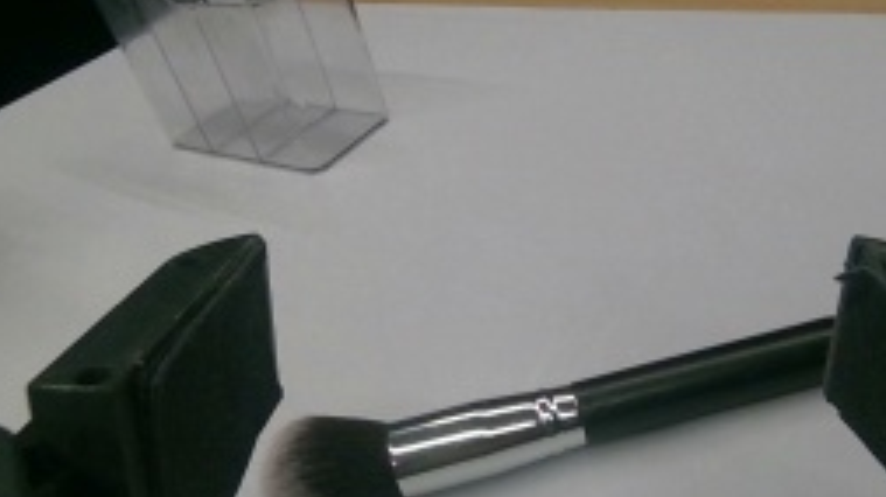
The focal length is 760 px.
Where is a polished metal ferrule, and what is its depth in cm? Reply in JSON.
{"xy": [481, 439], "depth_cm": 20.0}
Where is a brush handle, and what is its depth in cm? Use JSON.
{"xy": [656, 393], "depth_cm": 20.1}
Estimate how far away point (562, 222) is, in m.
0.295
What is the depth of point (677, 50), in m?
0.394
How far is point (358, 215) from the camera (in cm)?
33.1
